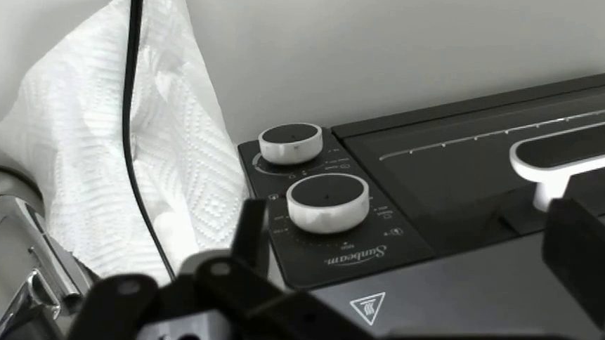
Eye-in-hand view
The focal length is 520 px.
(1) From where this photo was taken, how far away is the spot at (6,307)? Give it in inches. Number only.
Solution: 11.9
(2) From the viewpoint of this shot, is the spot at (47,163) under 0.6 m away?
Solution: Yep
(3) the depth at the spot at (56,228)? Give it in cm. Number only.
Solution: 35.7
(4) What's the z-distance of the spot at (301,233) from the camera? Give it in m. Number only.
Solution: 0.264
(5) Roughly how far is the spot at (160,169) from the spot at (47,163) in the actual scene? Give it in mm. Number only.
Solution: 74
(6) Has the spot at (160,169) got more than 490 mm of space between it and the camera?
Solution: Nope
